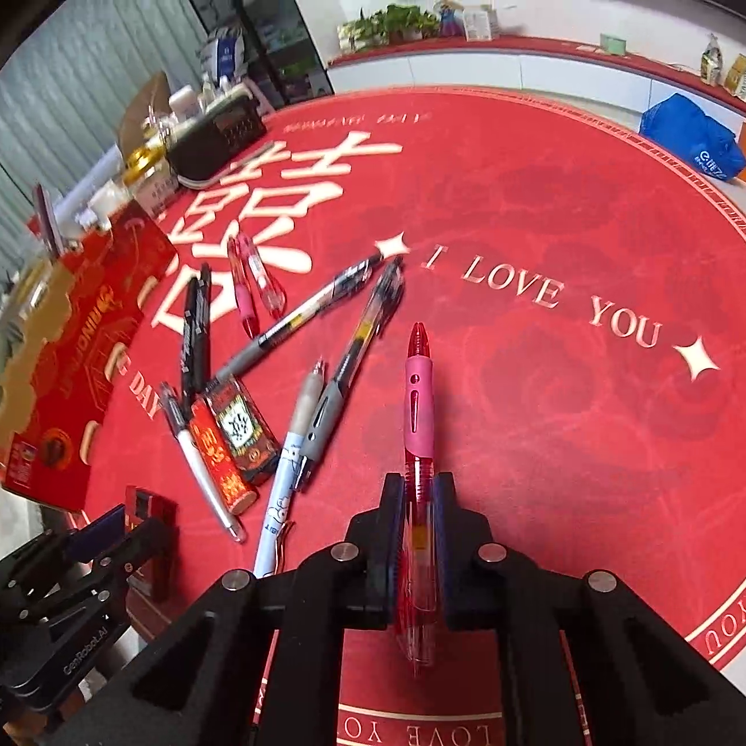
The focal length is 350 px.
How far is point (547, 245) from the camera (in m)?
0.19
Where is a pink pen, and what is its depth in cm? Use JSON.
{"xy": [271, 291], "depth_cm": 21.3}
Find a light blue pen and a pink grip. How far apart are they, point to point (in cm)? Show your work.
Light blue pen: pixel (277, 511), depth ≈ 14.9 cm
Pink grip: pixel (420, 444), depth ≈ 12.1 cm
Difference across the image ≈ 7.6 cm
Depth difference = 14.9 - 12.1 = 2.8 cm
Distance = √(difference across the image² + depth difference²) = √(7.6² + 2.8²) = 8.1 cm
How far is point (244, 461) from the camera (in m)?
0.16
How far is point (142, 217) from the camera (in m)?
0.24
